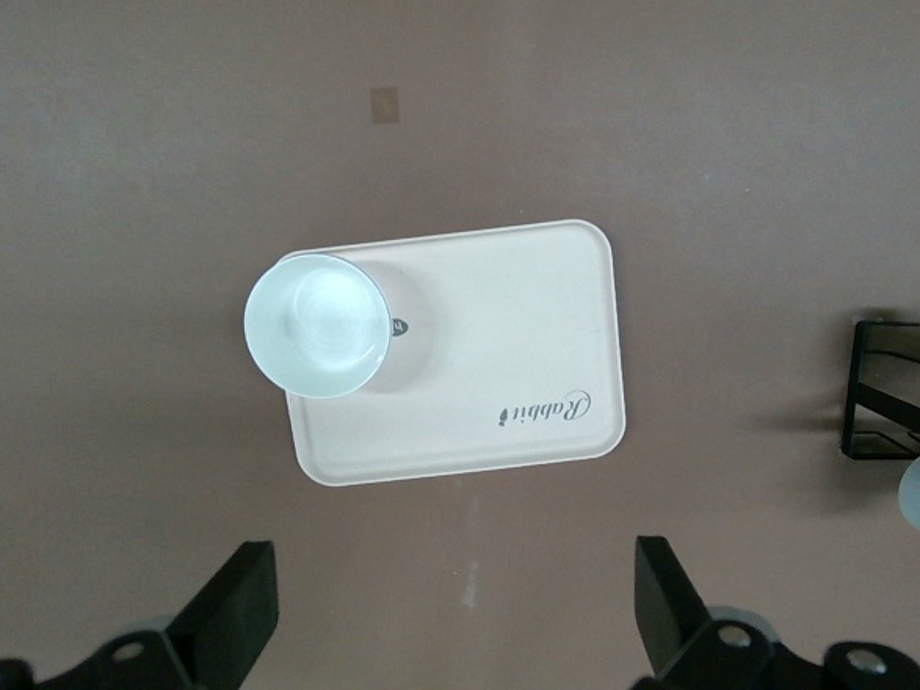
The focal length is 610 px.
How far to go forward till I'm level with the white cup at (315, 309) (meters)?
0.374 meters.
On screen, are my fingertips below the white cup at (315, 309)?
Yes.
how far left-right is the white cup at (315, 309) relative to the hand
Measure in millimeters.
Left 150 millimeters.
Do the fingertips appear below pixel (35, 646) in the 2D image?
No.
